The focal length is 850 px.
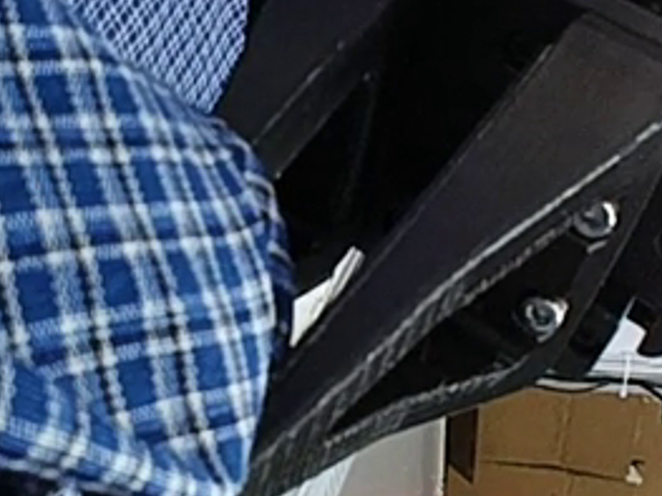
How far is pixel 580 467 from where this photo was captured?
7.926 ft

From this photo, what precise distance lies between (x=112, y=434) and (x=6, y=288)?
1.4 centimetres

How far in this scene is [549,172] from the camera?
10.3 cm

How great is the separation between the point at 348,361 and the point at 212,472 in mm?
23

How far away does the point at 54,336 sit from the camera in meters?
0.064

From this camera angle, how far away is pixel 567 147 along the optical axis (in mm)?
105

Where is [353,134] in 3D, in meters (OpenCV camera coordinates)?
(0.004, -0.018, 0.138)

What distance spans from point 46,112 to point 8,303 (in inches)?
0.70

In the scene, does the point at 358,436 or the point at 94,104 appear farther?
the point at 358,436

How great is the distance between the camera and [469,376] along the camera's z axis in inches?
5.07

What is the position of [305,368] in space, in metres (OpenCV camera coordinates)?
(-0.003, 0.013, 0.093)

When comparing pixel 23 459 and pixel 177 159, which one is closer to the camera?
pixel 23 459

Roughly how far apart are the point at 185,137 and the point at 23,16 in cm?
2.0

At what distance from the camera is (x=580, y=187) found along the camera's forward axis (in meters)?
0.103

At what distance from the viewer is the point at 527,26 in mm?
124

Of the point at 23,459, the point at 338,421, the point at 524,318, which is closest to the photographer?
the point at 23,459

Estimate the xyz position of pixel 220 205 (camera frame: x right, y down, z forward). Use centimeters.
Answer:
(-1.1, -0.4, 8.3)

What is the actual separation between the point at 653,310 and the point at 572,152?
66mm

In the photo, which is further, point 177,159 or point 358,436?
point 358,436

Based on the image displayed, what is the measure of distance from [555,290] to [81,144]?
8.7cm

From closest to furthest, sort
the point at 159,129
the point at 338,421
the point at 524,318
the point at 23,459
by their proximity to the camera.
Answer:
the point at 23,459, the point at 159,129, the point at 338,421, the point at 524,318

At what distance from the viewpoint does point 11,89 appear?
0.220ft

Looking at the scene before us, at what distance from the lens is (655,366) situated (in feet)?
2.741
